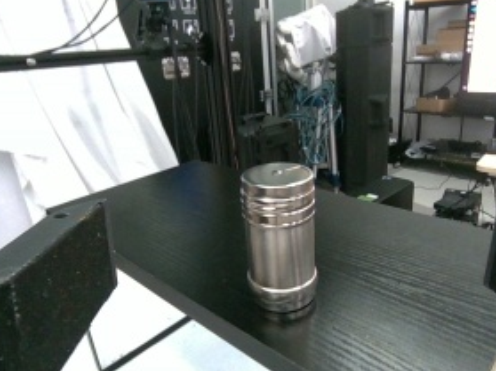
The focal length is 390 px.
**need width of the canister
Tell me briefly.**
The true width of the canister is 38 mm.

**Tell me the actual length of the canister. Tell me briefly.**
The length of the canister is about 91 mm.

